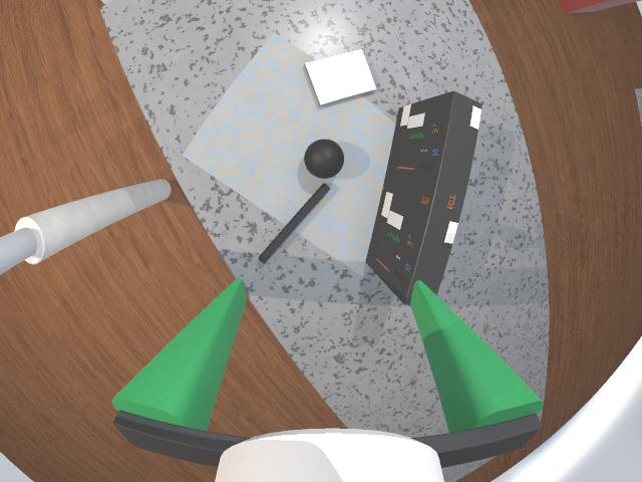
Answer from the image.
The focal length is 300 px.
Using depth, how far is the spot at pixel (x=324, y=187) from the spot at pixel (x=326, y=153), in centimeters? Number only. 6.4
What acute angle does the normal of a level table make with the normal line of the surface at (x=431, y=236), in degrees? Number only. 0
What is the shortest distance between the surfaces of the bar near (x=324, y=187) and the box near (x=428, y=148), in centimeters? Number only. 8.6
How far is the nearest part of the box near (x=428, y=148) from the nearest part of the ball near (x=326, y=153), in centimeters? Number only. 7.9
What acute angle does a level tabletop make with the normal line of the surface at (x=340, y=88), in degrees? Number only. 90
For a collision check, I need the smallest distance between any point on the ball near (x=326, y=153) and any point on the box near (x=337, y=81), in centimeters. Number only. 5.3
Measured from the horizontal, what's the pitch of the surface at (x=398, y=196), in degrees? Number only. 90
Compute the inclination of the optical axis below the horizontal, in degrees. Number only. 71
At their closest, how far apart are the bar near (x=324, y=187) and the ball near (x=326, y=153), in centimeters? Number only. 1.1
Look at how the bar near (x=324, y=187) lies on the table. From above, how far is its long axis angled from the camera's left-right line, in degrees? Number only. 47
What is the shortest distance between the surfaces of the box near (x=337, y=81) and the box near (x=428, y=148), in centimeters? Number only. 4.8
